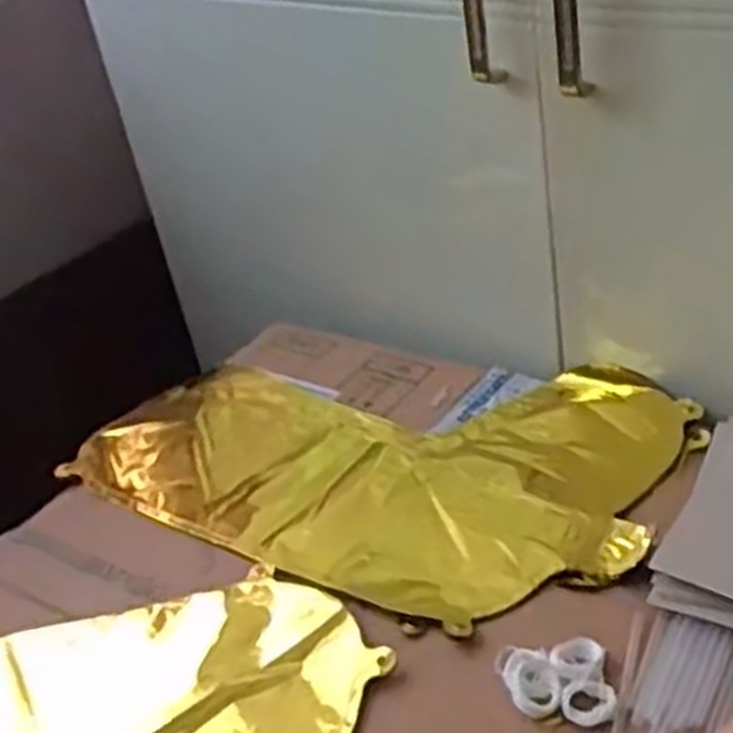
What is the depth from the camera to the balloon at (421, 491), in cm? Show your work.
Opposite edges: (57, 471), (675, 467)
Real size across the view ≈ 42.8 cm
Apparent size = √((675 − 57)² + (471 − 467)²) = 618 px
Focal length ≈ 1010 px
Depth = focal length × real size ÷ apparent size = 1010 × 42.8 ÷ 618 = 69.9 cm
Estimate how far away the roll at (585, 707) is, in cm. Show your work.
Opposite edges: (559, 704), (617, 704)
Real size across the view ≈ 2.9 cm
Apparent size = 617 − 559 = 58 px
Depth = focal length × real size ÷ apparent size = 1010 × 2.9 ÷ 58 = 50.5 cm
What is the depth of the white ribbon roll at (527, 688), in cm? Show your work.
Opposite edges: (532, 649), (532, 719)
Real size across the view ≈ 3.6 cm
Apparent size = 719 − 649 = 70 px
Depth = focal length × real size ÷ apparent size = 1010 × 3.6 ÷ 70 = 51.9 cm
